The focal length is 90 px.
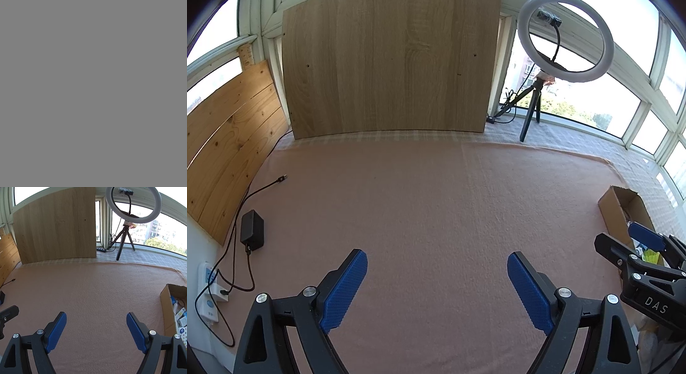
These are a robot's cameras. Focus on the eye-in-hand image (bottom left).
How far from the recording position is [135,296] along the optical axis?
1.001 feet

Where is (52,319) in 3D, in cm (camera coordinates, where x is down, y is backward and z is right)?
(12.2, -26.1, -13.5)

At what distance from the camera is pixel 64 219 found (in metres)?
0.38

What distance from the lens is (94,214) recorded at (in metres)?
0.36

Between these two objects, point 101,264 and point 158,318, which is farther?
point 101,264

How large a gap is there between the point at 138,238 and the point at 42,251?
2.040 feet

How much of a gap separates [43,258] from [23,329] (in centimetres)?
42.5

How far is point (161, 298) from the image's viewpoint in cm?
27.5

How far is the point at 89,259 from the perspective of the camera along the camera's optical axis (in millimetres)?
479

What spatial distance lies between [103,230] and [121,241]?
0.14 metres

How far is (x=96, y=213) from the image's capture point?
44.7 centimetres

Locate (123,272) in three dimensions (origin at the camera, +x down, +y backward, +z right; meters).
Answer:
(-0.035, -0.395, 0.130)

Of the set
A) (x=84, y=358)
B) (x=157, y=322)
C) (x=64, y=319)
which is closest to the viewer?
(x=64, y=319)

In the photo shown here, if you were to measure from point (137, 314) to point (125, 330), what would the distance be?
67 mm

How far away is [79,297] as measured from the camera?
1.045 ft

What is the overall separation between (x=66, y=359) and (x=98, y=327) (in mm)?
134

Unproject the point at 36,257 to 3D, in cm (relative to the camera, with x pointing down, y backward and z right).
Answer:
(-15.7, -50.7, -37.0)

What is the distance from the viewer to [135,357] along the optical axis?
165 millimetres

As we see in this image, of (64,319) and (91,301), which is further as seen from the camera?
(91,301)

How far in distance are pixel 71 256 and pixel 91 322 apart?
1.227 feet

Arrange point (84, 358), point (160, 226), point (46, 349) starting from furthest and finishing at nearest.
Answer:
point (160, 226) → point (84, 358) → point (46, 349)

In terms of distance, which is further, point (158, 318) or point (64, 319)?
point (158, 318)

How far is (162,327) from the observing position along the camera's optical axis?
21.1 centimetres
